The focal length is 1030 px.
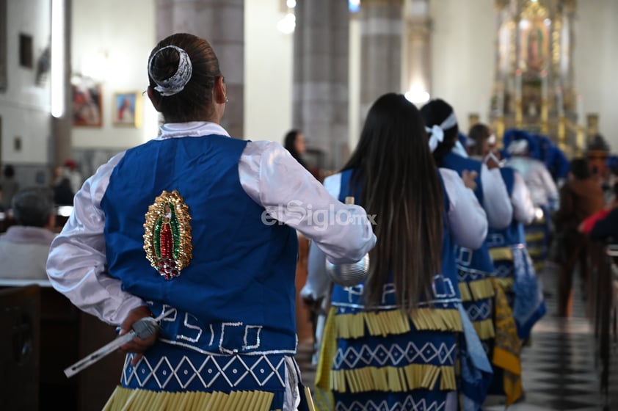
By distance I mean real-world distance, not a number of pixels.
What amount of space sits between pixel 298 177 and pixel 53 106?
22.0 metres

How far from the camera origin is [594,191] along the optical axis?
1248cm

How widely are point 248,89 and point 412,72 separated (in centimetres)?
497

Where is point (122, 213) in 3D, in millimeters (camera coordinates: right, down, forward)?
(-497, 23, 2760)

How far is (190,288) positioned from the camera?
8.70 feet

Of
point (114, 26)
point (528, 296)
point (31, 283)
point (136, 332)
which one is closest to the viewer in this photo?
point (136, 332)

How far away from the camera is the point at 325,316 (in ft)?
15.2

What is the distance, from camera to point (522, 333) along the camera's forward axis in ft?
24.6

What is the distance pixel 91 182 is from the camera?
282 centimetres

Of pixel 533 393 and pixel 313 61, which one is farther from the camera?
pixel 313 61

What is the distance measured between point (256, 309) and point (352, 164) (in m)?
1.81

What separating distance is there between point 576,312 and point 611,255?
445cm

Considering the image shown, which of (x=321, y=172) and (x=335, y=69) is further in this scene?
(x=335, y=69)

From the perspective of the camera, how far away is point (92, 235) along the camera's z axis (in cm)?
282

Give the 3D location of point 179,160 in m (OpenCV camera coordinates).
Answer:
(-0.34, -0.12, 2.73)

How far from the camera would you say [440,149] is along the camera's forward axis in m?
5.31

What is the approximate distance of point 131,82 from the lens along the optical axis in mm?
29641

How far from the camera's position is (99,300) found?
9.05 ft

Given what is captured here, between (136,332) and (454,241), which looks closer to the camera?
(136,332)

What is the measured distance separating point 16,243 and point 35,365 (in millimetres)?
1179

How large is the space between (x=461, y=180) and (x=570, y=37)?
27001 millimetres

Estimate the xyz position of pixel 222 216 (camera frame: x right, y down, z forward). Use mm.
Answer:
(-223, 27, 2652)

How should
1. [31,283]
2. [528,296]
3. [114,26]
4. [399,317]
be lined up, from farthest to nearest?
1. [114,26]
2. [528,296]
3. [31,283]
4. [399,317]
